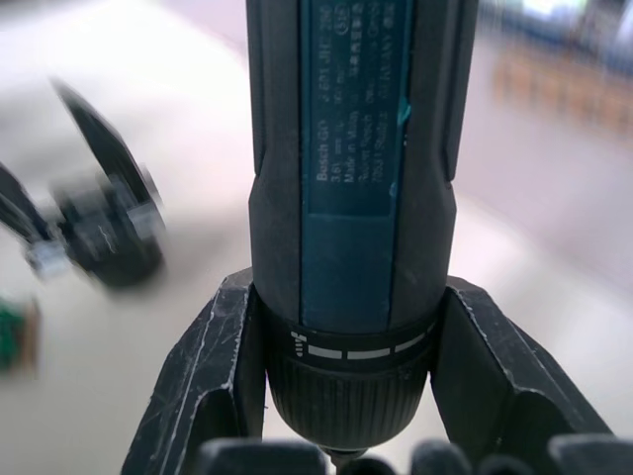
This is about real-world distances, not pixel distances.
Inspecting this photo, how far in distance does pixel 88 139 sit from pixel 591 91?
1.267 feet

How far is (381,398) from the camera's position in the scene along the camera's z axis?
0.246 feet

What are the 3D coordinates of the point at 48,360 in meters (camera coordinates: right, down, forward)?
(-0.168, 0.079, 0.239)

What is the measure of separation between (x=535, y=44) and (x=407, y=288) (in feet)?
1.250

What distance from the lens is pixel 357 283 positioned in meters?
0.064

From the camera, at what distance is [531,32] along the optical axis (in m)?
0.350

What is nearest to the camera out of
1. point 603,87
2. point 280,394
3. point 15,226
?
point 280,394

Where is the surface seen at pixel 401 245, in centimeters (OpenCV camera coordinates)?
(1.4, 0.2, 6.3)

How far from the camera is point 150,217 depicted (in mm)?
250

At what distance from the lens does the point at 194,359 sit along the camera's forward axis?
0.198ft

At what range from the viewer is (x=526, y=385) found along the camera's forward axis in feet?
0.189

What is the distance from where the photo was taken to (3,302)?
265mm

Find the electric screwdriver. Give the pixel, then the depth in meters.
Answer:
[352,198], 0.060 meters

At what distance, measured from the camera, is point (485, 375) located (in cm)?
6.3

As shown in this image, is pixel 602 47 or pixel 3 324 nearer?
pixel 3 324

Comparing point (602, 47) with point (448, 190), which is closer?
point (448, 190)

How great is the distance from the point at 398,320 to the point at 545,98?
37.6 cm

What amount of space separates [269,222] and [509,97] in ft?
1.287
